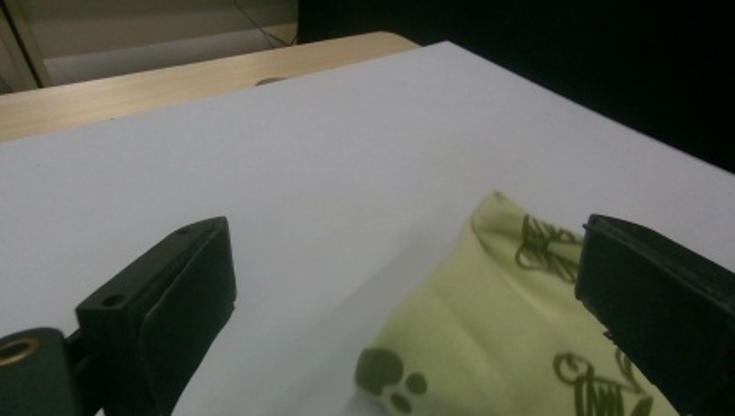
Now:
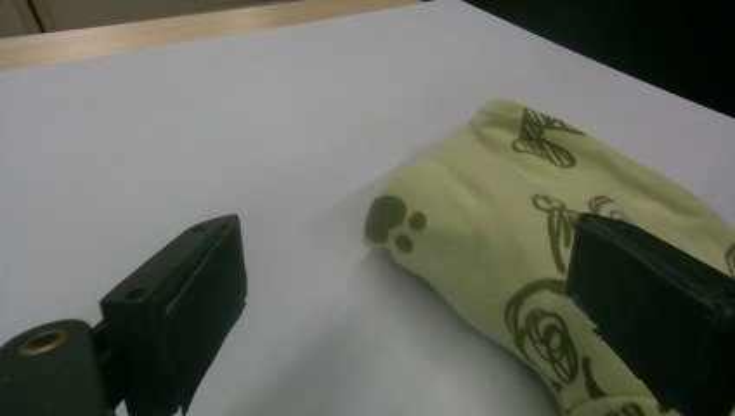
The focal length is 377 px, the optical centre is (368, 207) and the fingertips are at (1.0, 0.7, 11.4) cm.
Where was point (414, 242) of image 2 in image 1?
[412, 405]
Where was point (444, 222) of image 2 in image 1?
[449, 393]
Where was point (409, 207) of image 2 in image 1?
[407, 364]
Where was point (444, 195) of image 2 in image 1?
[448, 350]
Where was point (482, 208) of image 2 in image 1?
[494, 376]
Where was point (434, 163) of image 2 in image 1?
[434, 299]
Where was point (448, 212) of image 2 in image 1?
[453, 378]
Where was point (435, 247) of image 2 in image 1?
[438, 412]
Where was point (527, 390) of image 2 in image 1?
out of view
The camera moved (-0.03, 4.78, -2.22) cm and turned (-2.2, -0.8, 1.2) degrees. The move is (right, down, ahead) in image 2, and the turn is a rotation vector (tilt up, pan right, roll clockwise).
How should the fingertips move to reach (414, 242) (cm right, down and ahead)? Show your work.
In image 1: (412, 405)
Lens distortion: small
Without the rotation = (412, 405) rotated by (2.2, 0.8, -1.2) degrees = (420, 386)
Shift in y = 386 − 242 = 144 px
Pixels from centre = 386 − 207 = 179 px
Depth = (focal length × move down − pixels from centre × move ahead) / shift = (377 × 4.78 − 179 × (-2.22)) / 144 = (1802.06 − (-397.38)) / 144 = 2199.44 / 144 = 15.3 cm
Right of the camera = (x − centre x) × depth / focal length = (414 − 368) × 15.3 / 377 = 1.9 cm
Down from the camera = (y − centre y) × depth / focal length = (242 − 207) × 15.3 / 377 = 1.4 cm
Offset = (right, down, depth) − fingertips = (1.9, 1.4, 15.3) − (1.0, 0.7, 11.4) = (0.9, 0.7, 3.9) cm
Between the fingers? no
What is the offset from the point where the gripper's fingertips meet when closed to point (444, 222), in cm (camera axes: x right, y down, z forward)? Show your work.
In image 1: (449, 393)
Lens distortion: small
Without the rotation = (449, 393) rotated by (2.2, 0.8, -1.2) degrees = (457, 374)
Shift in y = 374 − 222 = 152 px
Pixels from centre = 374 − 207 = 167 px
Depth = (focal length × move down − pixels from centre × move ahead) / shift = (377 × 4.78 − 167 × (-2.22)) / 152 = (1802.06 − (-370.74)) / 152 = 2172.8 / 152 = 14.3 cm
Right of the camera = (x − centre x) × depth / focal length = (444 − 368) × 14.3 / 377 = 2.9 cm
Down from the camera = (y − centre y) × depth / focal length = (222 − 207) × 14.3 / 377 = 0.6 cm
Offset = (right, down, depth) − fingertips = (2.9, 0.6, 14.3) − (1.0, 0.7, 11.4) = (1.9, -0.1, 2.9) cm
Between the fingers? no
